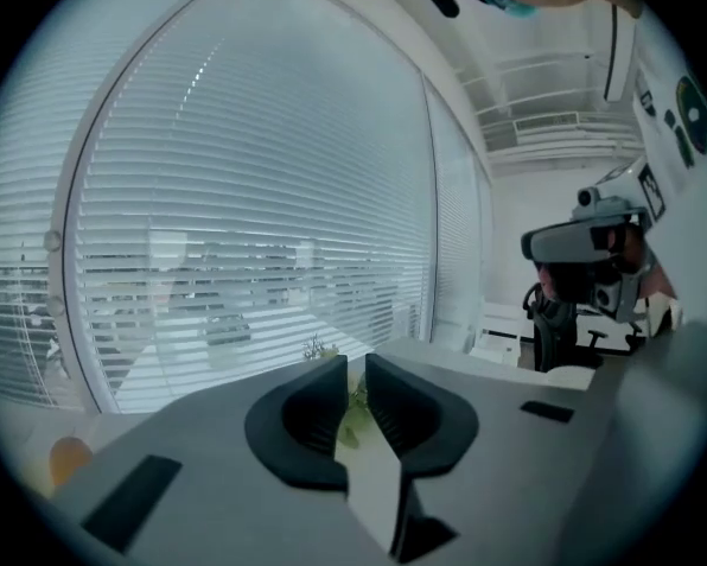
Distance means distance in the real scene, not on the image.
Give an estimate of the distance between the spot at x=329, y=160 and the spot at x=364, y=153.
About 14.6 centimetres
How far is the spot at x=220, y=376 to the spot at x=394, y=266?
About 56.0 centimetres
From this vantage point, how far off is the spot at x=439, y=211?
About 79.8 centimetres
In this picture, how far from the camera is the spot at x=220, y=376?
About 28.7 centimetres
